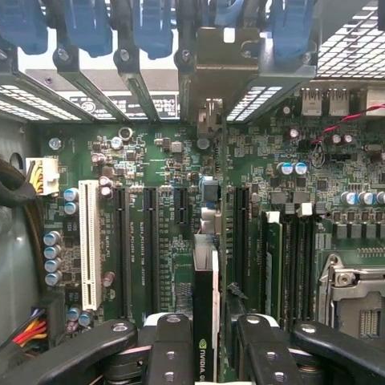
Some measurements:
the gpu located at (206, 304) observed depth (centimetres):
13
range the gpu located at (206, 304) to the motherboard located at (169, 216) (centimetres):
10
depth of the motherboard located at (169, 216) (centimetres):
22
the spot at pixel (249, 73) vs the spot at pixel (242, 96) farther:
spot at pixel (242, 96)
the spot at pixel (2, 304) depth estimate (centimetres):
18
est. distance the spot at pixel (314, 98) to the spot at pixel (45, 276) (centimetres):
21
the spot at pixel (242, 102) observed depth (centimetres):
15
